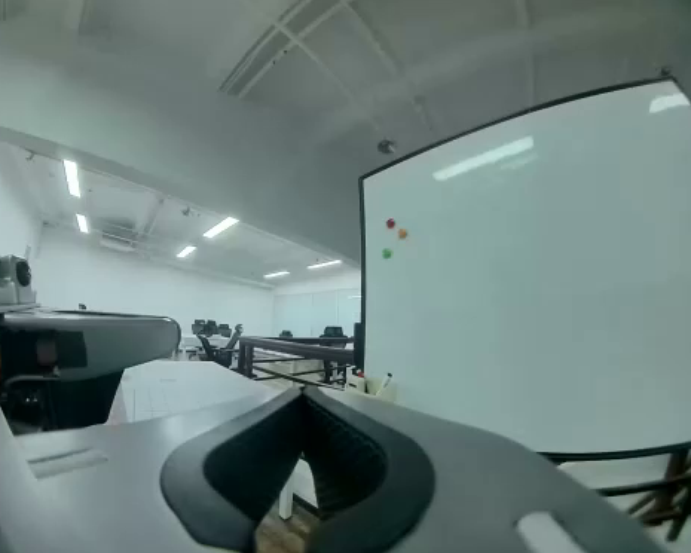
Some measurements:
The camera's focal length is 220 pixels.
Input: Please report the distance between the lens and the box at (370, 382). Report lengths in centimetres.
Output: 64.7 centimetres
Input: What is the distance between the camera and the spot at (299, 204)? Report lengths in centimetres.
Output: 250.5 centimetres
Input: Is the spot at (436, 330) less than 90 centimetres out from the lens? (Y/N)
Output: Y
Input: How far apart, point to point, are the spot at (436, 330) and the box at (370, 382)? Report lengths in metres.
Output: 0.247 metres
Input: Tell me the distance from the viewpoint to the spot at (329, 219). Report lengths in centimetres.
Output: 284.5 centimetres
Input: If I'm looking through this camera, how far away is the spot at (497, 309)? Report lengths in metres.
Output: 0.506 metres
